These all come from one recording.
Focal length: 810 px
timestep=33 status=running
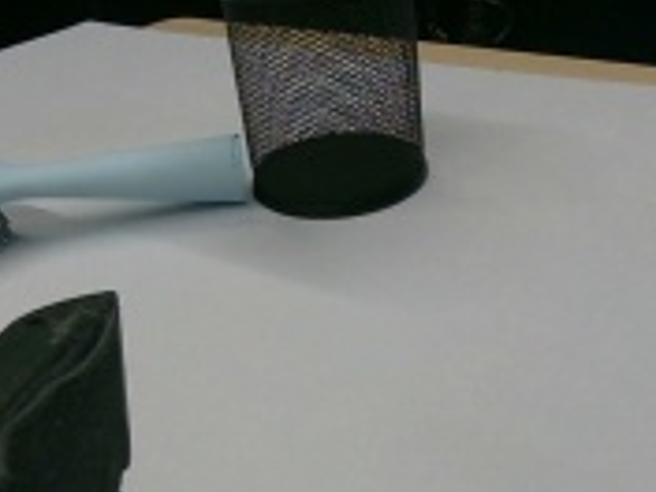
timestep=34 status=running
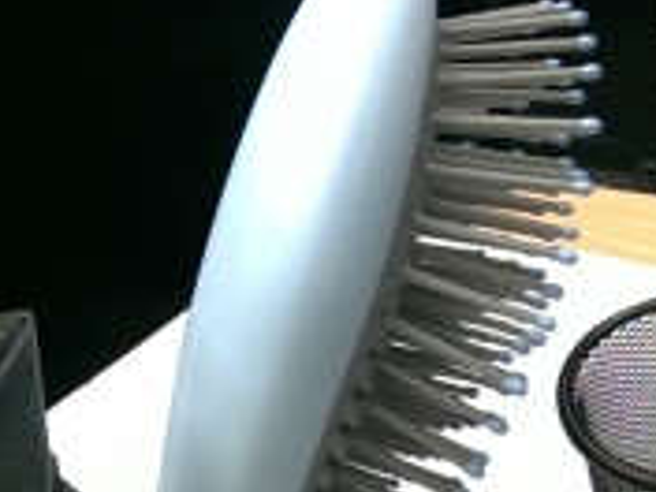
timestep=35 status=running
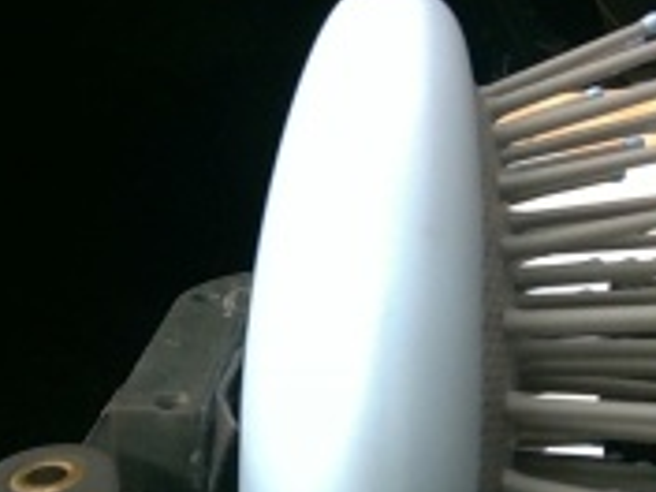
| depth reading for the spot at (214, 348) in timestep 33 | 28.1 centimeters. |
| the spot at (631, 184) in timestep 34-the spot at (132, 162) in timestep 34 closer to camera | The spot at (132, 162) in timestep 34. |
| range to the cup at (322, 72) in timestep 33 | 32.4 centimeters. |
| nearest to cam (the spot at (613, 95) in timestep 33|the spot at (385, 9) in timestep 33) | The spot at (385, 9) in timestep 33. |
